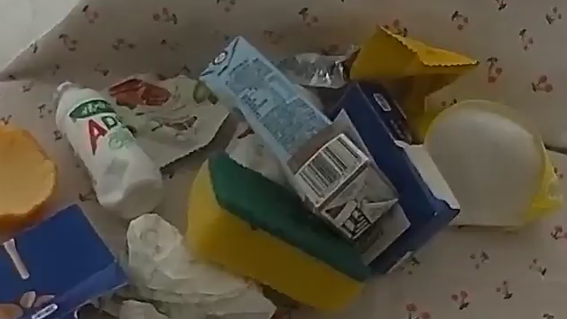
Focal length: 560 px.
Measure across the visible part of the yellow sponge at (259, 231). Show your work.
Real size ≈ 9.2 cm
Edges: (190, 195), (361, 285)
Size in the image = √((361 - 190)² + (285 - 195)²) = 193 px
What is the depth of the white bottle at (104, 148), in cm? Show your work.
Real size ≈ 3.4 cm
Edges: (82, 161), (132, 134)
Size in the image = √((132 - 82)² + (161 - 134)²) = 57 px
Distance = focal length · real size / size in the image = 560 · 3.4 / 57 = 33.4 cm
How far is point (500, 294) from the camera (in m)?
0.285
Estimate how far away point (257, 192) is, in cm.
25.8
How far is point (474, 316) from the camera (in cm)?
27.6
